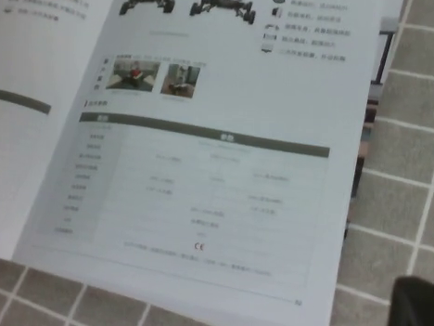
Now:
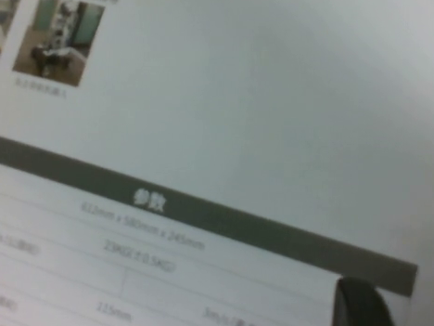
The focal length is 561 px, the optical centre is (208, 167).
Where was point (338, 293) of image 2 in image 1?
on the gripper
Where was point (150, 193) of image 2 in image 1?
[227, 135]
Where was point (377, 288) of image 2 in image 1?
[315, 156]
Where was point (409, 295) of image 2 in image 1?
[327, 157]
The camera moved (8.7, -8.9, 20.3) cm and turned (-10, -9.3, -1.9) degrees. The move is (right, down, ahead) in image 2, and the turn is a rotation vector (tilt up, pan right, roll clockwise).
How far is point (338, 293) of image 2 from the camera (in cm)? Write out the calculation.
Same point in image 1: it moves with the camera, so can't triangulate
Estimated depth: about 10.7 cm
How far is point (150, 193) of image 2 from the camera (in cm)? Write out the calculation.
Same point in image 1: (227, 135)
Lens distortion: small
Corrected for the turn = (227, 135) rotated by (10, 9.3, 1.9) degrees = (324, 35)
Parallax in x = 324 - 150 = 174 px
Pixels from centre = 324 - 208 = 116 px
Depth = (focal length * move right - pixels from centre * move ahead) / parallax = (561 * 8.7 - 116 * 20.3) / 174 = (4880.7 - 2354.8) / 174 = 2525.9 / 174 = 14.5 cm
